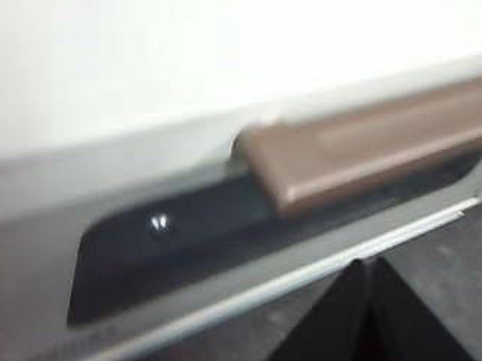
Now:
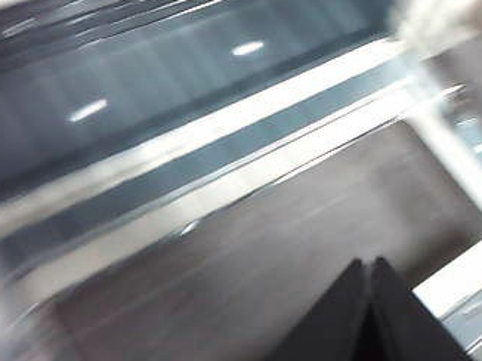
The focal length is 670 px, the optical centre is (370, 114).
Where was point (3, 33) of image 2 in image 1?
hidden
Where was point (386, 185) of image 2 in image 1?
hidden
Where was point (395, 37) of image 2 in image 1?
[466, 175]
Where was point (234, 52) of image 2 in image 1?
hidden
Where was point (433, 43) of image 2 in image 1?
out of view
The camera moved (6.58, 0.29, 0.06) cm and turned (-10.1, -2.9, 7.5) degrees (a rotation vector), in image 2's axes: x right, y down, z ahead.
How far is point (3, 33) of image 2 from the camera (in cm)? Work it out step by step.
Same point in image 1: hidden, so can't triangulate
Estimated depth ≈ 38.5 cm
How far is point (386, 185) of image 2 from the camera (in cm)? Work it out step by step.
Same point in image 1: hidden, so can't triangulate
Estimated depth ≈ 42.7 cm
